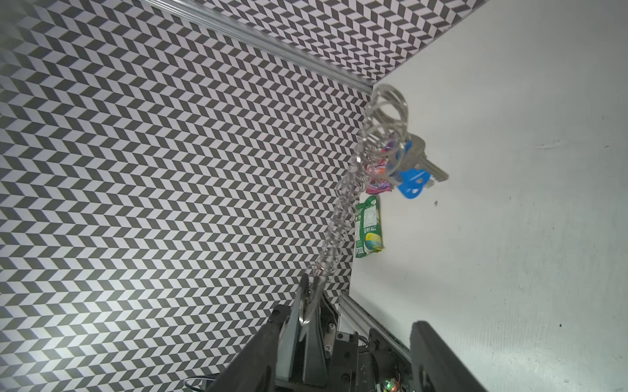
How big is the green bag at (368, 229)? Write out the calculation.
True size ≈ 15.6 cm
Opposite edges: (368, 197), (368, 253)
Size in pixels = 253 - 197 = 56 px
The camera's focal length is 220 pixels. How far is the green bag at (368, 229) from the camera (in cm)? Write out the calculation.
Depth = focal length * true size / size in pixels = 220 * 15.6 / 56 = 61.3 cm
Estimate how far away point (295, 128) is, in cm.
67.3
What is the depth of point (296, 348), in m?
0.187
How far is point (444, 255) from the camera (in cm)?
43.3
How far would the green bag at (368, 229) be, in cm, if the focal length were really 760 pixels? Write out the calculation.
Depth = focal length * true size / size in pixels = 760 * 15.6 / 56 = 211.7 cm
